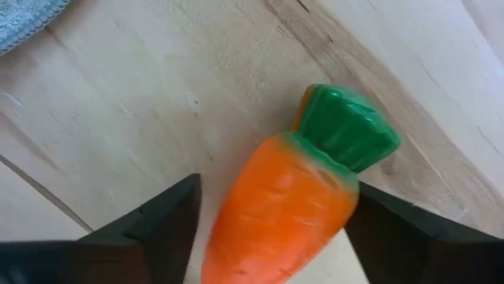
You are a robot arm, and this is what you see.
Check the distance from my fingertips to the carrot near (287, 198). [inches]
1.5 inches
